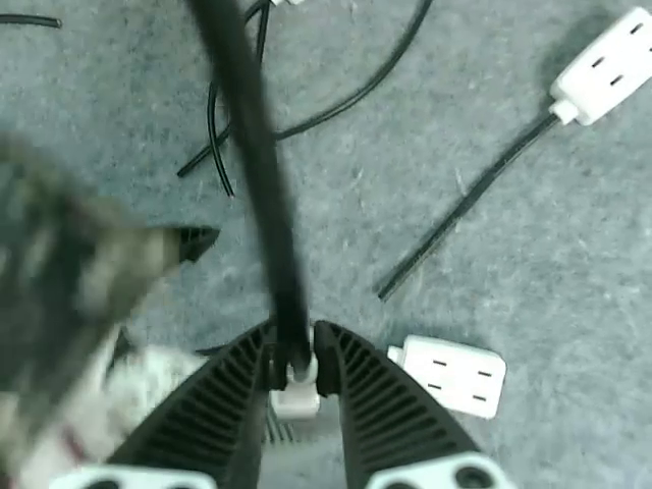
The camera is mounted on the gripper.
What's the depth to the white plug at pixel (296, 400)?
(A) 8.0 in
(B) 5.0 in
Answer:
B
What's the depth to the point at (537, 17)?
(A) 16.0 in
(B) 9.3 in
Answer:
B
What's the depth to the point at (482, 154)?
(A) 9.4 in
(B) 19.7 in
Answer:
A
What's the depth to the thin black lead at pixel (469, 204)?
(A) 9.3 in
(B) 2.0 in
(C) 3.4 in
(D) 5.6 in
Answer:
A
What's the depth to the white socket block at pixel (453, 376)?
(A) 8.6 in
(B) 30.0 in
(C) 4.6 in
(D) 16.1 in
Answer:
A
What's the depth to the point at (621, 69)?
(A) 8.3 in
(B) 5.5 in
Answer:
A
